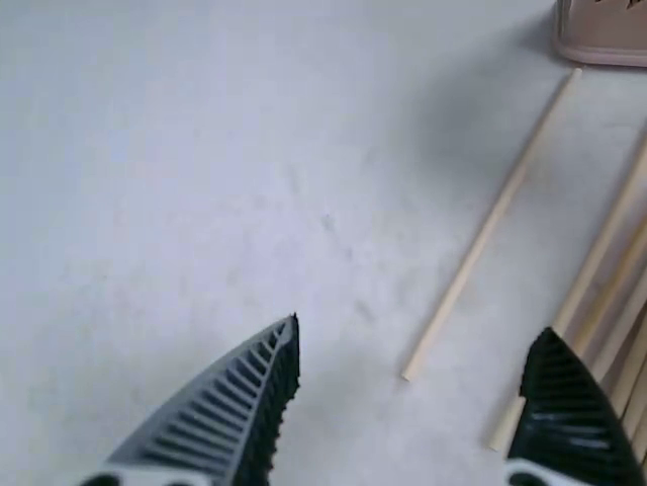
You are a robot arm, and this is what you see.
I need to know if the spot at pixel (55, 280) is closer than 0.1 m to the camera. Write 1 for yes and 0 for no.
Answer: 0
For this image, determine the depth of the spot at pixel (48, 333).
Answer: 0.243 m
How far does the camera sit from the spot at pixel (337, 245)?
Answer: 0.234 m
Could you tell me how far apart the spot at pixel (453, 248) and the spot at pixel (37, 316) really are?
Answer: 0.224 m
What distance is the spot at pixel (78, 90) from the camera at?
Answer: 0.348 m
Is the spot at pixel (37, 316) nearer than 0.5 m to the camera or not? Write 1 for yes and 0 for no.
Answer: 1
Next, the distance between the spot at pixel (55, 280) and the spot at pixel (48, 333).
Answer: 0.032 m
